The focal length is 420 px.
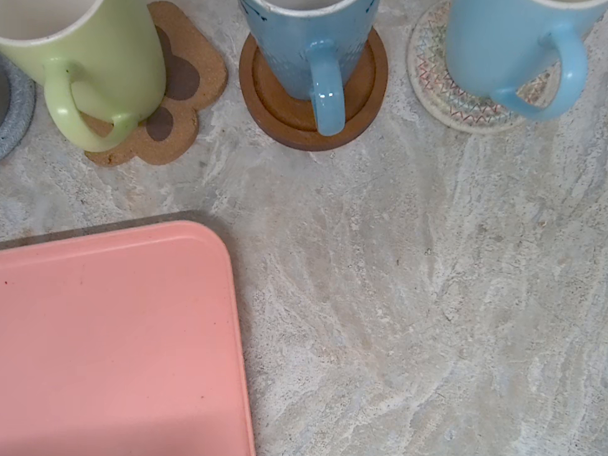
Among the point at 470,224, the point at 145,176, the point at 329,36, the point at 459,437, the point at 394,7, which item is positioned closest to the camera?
the point at 329,36

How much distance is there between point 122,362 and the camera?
28.6 cm

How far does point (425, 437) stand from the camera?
0.266 meters

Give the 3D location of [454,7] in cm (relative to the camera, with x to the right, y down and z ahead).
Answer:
(9.4, -12.7, 26.6)

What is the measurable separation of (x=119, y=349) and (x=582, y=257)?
0.328m

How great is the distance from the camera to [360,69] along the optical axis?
31.6 centimetres

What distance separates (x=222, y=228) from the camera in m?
0.306

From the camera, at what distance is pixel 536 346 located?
275 mm

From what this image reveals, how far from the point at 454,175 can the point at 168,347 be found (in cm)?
23.2

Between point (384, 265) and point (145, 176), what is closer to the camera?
point (384, 265)

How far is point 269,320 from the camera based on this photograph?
11.37 inches

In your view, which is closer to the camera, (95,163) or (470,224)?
(470,224)

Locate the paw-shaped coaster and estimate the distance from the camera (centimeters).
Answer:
[193,78], 32.5 centimeters

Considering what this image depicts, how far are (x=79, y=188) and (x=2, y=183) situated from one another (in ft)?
0.186

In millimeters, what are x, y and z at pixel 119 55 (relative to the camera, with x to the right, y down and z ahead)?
(-102, -89, 247)

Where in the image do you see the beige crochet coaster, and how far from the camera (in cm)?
[436,84], 31.4 cm

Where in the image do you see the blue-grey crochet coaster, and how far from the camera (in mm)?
(10,129), 325 mm

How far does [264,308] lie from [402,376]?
104 mm

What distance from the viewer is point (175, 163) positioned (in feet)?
1.042

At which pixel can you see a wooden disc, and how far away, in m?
(366, 111), 0.308 m

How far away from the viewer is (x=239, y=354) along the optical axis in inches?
10.86
